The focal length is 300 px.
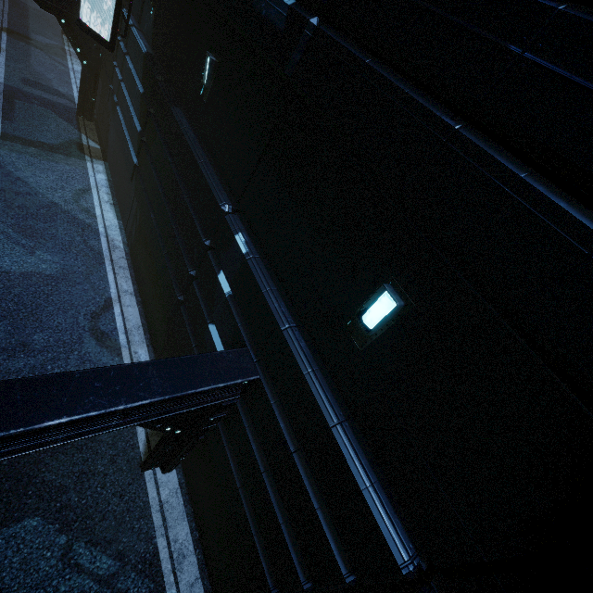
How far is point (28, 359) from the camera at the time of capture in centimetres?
751

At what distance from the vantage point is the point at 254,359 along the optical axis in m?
5.03

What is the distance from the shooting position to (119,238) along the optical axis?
11.7 m

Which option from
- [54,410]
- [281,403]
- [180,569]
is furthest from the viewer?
[180,569]

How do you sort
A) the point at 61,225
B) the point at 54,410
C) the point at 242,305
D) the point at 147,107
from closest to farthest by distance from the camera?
the point at 54,410 < the point at 242,305 < the point at 147,107 < the point at 61,225

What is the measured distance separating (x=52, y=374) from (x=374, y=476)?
3.89m

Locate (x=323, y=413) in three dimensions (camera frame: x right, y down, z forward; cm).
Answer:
(36, 153, 387)

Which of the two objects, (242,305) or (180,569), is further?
(180,569)

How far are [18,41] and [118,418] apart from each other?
25534mm

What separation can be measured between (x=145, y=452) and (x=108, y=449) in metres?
0.82

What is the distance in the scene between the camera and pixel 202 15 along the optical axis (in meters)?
6.93

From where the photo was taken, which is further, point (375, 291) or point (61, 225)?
point (61, 225)

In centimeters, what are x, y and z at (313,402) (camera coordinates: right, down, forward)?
(23, 143, 400)

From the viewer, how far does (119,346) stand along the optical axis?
353 inches

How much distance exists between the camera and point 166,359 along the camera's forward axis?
4148 millimetres

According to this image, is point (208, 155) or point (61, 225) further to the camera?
point (61, 225)

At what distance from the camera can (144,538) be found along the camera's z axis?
6.51m

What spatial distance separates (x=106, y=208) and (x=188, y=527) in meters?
11.9

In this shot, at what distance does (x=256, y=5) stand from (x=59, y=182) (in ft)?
36.9

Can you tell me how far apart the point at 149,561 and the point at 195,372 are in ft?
17.3

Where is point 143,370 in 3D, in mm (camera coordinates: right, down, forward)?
(-2009, 965, 3885)

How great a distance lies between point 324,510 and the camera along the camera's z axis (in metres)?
3.95

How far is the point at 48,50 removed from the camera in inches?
731
